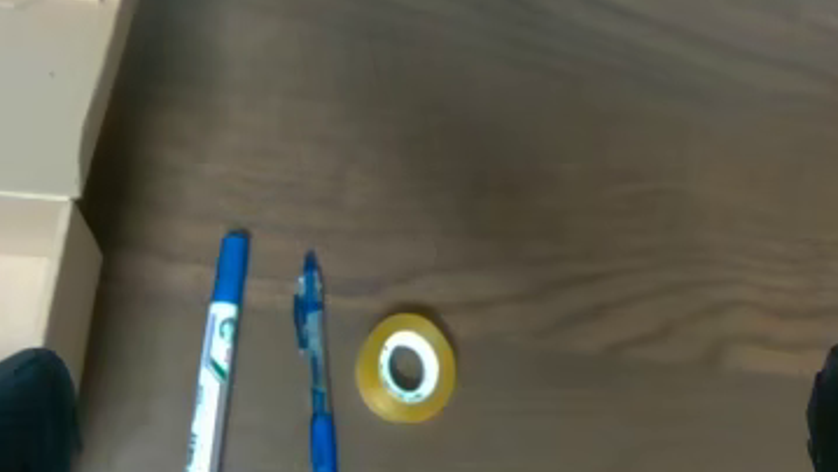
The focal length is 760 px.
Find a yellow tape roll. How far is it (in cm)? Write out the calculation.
Pixel: (404, 403)
Endpoints: (406, 314), (406, 421)
Span in the image = 421 - 314 = 107 px
Real span ≈ 5.8 cm
Depth = focal length · real span / span in the image = 760 · 5.8 / 107 = 41.2 cm
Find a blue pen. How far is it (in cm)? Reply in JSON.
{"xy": [311, 283], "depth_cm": 43.8}
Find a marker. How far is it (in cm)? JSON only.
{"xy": [218, 356], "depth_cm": 40.1}
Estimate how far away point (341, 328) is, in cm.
43.5
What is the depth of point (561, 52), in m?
0.55
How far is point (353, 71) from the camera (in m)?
0.50
